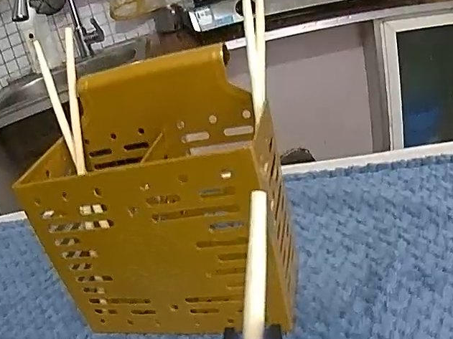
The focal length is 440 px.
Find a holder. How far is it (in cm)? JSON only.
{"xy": [169, 212], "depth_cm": 23.5}
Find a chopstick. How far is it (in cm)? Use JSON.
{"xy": [253, 298], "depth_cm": 13.6}
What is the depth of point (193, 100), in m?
0.273
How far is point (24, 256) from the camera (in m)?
0.417
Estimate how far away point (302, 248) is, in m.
0.338
